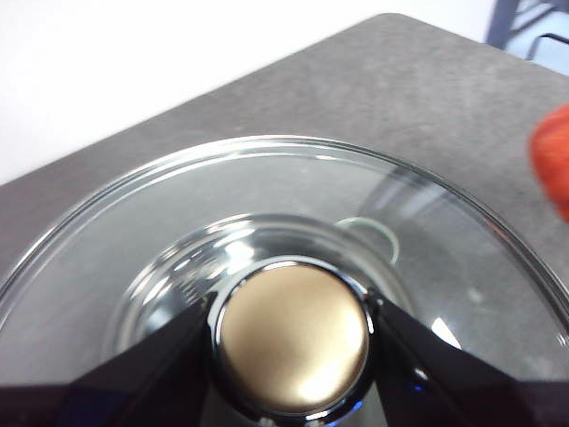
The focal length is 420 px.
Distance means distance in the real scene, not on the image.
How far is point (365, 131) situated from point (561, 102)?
1.161 feet

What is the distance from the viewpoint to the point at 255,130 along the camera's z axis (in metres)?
0.724

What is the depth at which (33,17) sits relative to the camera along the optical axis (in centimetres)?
56.8

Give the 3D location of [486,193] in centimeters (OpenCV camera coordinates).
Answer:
(28.7, -2.9, 59.8)

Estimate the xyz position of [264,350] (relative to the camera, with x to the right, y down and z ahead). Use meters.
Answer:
(-0.005, 0.032, 0.099)

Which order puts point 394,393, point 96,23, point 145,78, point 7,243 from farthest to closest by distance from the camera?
point 145,78 → point 96,23 → point 7,243 → point 394,393

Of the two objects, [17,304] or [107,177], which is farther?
[107,177]

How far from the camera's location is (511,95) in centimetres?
76.1

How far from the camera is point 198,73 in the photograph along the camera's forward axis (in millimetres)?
799

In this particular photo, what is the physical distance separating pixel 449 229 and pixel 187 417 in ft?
0.787

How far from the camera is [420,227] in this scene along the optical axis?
0.924 ft

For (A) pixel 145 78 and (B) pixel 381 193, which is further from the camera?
(A) pixel 145 78

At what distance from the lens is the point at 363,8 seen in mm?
1008

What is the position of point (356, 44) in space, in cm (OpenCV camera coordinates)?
(15.7, -36.9, 92.5)

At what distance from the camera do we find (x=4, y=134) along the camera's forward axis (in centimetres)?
62.1

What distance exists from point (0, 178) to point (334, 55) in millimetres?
652

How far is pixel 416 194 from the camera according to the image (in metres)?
0.216

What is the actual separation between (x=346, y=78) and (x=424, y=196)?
2.179 ft

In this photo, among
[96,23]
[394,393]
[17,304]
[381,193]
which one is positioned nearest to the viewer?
[394,393]

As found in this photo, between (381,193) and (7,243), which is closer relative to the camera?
(381,193)

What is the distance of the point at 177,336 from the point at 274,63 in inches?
33.54

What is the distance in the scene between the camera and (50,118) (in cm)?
65.7

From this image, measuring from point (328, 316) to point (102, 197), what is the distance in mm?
141
